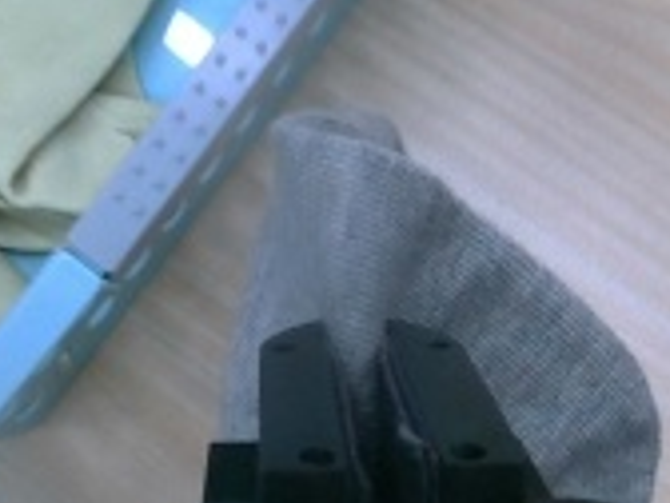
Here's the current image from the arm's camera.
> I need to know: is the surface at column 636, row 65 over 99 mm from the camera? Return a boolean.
True
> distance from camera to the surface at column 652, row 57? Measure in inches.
9.3 in
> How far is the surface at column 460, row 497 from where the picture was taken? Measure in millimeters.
75 mm
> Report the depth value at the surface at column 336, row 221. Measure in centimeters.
11.5 cm
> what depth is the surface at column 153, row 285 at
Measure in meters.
0.234 m
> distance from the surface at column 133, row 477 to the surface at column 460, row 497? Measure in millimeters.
170 mm
